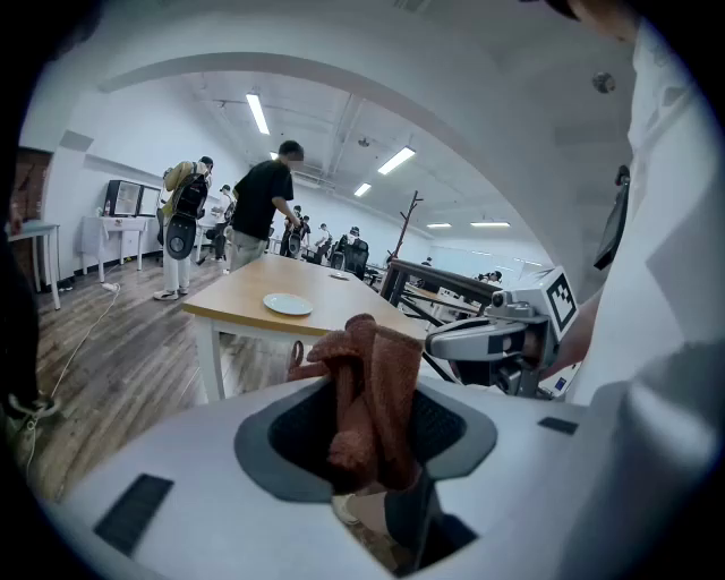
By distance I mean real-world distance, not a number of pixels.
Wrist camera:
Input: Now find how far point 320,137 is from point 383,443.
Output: 4.6 meters
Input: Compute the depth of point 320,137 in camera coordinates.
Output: 3.0 meters
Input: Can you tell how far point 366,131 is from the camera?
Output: 2.6 meters
